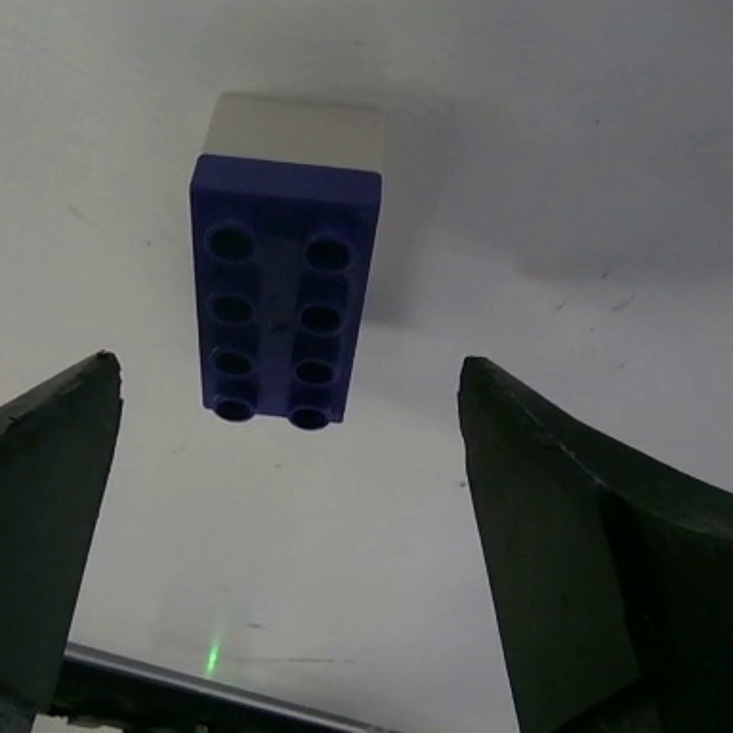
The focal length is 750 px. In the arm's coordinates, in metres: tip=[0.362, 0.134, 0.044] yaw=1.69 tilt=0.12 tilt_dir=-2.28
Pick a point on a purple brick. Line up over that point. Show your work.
Purple brick: pixel (283, 283)
Spot straight below the gripper: (285, 368)
Error right in the picture ≈ 0.000 m
Error up in the picture ≈ 0.024 m
Picture right, in the arm's axes = (cos(yaw), sin(yaw)) = (cos(1.69), sin(1.69)) = (-0.119, 0.993)
Picture up, in the arm's axes = (-sin(yaw), cos(yaw)) = (-0.993, -0.119)
Move = error right * picture right + error up * picture up = 0.000 * (-0.119, 0.993) + 0.024 * (-0.993, -0.119) = (-0.024, -0.003) m
New position = tip + move = (0.362, 0.134) + (-0.024, -0.003) = (0.338, 0.131) m
Distance to move = sqrt((-0.024)^2 + (-0.003)^2) = 0.024 m
Lined up before moving (within 0.02 m)? 0.024 >= 0.02, so no
